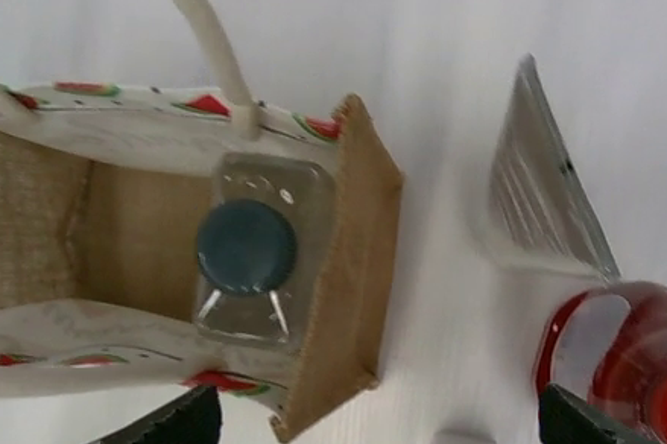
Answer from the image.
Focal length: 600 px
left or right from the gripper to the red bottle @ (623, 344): Right
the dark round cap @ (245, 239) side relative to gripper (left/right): Left
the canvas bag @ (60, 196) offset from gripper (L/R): Left by 0.19m
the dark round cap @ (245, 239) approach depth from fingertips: 0.08m
